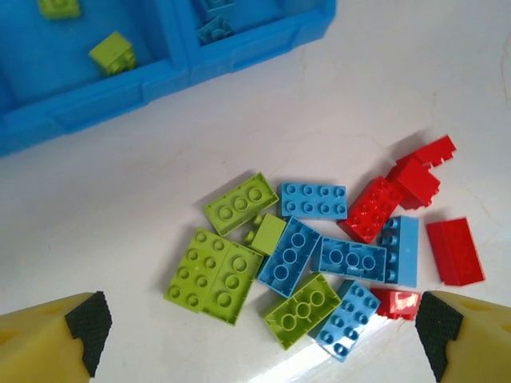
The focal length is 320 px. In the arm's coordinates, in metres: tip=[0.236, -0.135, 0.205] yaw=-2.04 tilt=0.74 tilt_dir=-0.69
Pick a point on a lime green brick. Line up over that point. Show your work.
Lime green brick: at (242, 262)
Going straight down, the gripper lands at: (219, 288)
Offset right in the picture ≈ 0.020 m
Offset up in the picture ≈ 0.021 m
Picture right, in the arm's axes = (cos(yaw), sin(yaw)) = (cos(-2.04), sin(-2.04)) = (-0.452, -0.892)
Picture up, in the arm's axes = (-sin(yaw), cos(yaw)) = (0.892, -0.452)
Move = offset right × picture right + offset up × picture up = 0.020 × (-0.452, -0.892) + 0.021 × (0.892, -0.452) = (0.010, -0.027) m
Goal = tip + move = (0.236, -0.135) + (0.010, -0.027) = (0.246, -0.162) m
Length of the move = √(0.010² + (-0.027)²) = 0.029 m
Already lined up (within 0.02 m)? 0.029 ≥ 0.02, so no
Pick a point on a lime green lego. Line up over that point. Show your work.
Lime green lego: at (231, 211)
Going straight down, the gripper lands at: (219, 288)
Offset right in the picture ≈ 0.010 m
Offset up in the picture ≈ 0.067 m
Picture right, in the arm's axes = (cos(yaw), sin(yaw)) = (cos(-2.04), sin(-2.04)) = (-0.452, -0.892)
Picture up, in the arm's axes = (-sin(yaw), cos(yaw)) = (0.892, -0.452)
Move = offset right × picture right + offset up × picture up = 0.010 × (-0.452, -0.892) + 0.067 × (0.892, -0.452) = (0.055, -0.039) m
Goal = tip + move = (0.236, -0.135) + (0.055, -0.039) = (0.291, -0.174) m
Length of the move = √(0.055² + (-0.039)²) = 0.067 m
Already lined up (within 0.02 m)? 0.067 ≥ 0.02, so no
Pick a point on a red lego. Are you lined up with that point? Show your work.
Red lego: at (453, 246)
Going straight down, the gripper lands at: (219, 288)
Offset right in the picture ≈ 0.227 m
Offset up in the picture ≈ 0.035 m
Picture right, in the arm's axes = (cos(yaw), sin(yaw)) = (cos(-2.04), sin(-2.04)) = (-0.452, -0.892)
Picture up, in the arm's axes = (-sin(yaw), cos(yaw)) = (0.892, -0.452)
Move = offset right × picture right + offset up × picture up = 0.227 × (-0.452, -0.892) + 0.035 × (0.892, -0.452) = (-0.071, -0.218) m
Goal = tip + move = (0.236, -0.135) + (-0.071, -0.218) = (0.165, -0.353) m
Length of the move = √((-0.071)² + (-0.218)²) = 0.229 m
Lined up (within 0.02 m)? 0.229 ≥ 0.02, so no
